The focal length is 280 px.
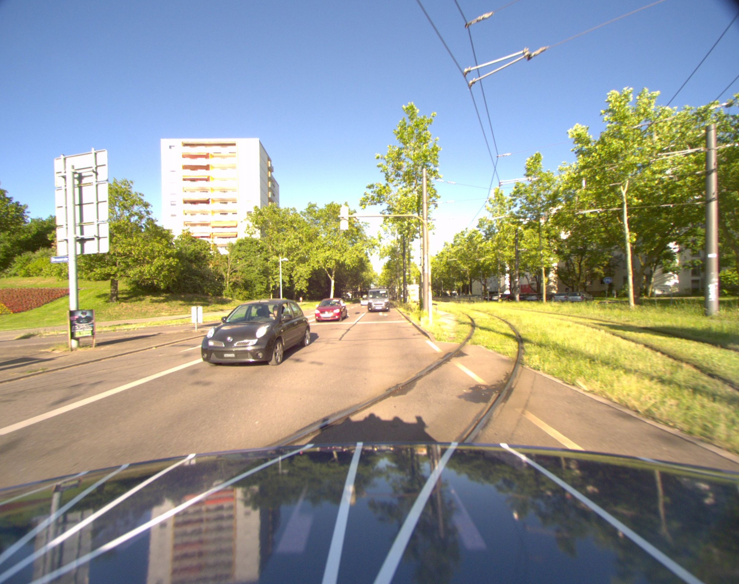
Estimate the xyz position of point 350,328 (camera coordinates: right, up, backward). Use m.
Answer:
(-1.02, -1.84, -14.14)

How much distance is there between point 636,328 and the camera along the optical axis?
390 inches

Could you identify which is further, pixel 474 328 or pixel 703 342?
pixel 474 328

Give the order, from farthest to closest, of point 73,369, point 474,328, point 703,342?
point 474,328 → point 703,342 → point 73,369

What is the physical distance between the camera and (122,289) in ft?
91.8

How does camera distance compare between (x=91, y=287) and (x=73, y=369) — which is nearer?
(x=73, y=369)

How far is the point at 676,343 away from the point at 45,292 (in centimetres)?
4236

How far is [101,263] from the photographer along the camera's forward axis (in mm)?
22998

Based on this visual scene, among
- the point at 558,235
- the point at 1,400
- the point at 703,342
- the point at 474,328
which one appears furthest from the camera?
the point at 558,235

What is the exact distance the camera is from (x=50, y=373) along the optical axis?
6.33 meters

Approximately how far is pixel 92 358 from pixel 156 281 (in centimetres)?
2192

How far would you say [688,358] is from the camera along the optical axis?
596 cm

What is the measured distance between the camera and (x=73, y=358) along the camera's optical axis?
790 cm

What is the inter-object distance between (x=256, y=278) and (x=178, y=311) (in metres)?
16.9

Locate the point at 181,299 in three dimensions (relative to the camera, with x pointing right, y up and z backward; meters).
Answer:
(-21.02, -0.81, -30.47)

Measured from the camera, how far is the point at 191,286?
32945mm

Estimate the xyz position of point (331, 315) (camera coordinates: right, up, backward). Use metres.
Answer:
(-2.36, -1.46, -16.99)

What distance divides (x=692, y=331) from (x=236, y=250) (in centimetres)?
4970

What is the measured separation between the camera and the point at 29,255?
2882cm

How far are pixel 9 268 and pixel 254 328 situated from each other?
4204 cm

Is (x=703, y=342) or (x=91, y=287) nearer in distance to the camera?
(x=703, y=342)

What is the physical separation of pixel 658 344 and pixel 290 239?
1856 inches

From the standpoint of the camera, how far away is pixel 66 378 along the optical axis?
20.0 ft
